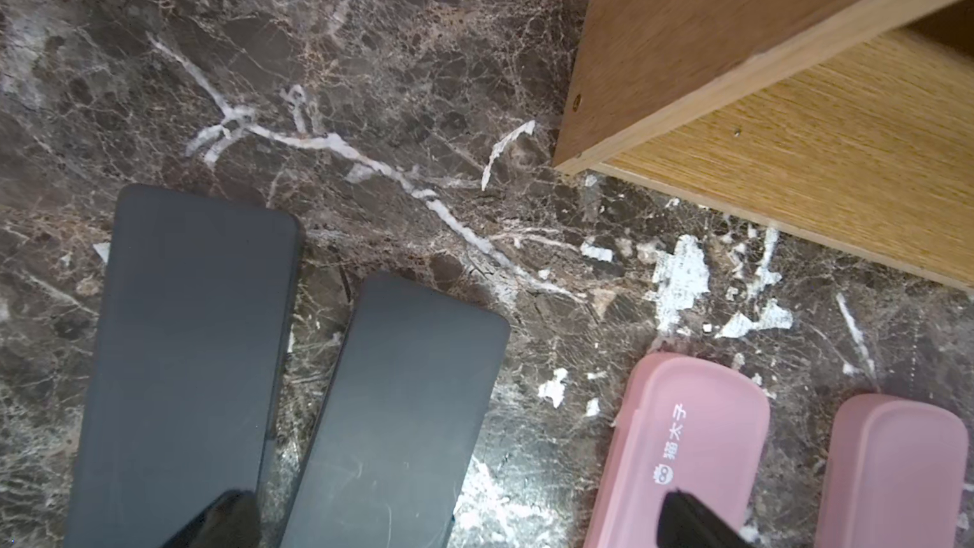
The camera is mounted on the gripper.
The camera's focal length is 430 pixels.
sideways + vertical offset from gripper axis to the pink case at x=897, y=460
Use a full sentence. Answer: Aligning the claw with the pink case at x=897, y=460 in the gripper's frame takes 9.4 in right and 4.0 in down.
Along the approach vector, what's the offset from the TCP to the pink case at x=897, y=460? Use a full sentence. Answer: Along where the gripper points, the separation between its tips and the pink case at x=897, y=460 is 4.0 in.
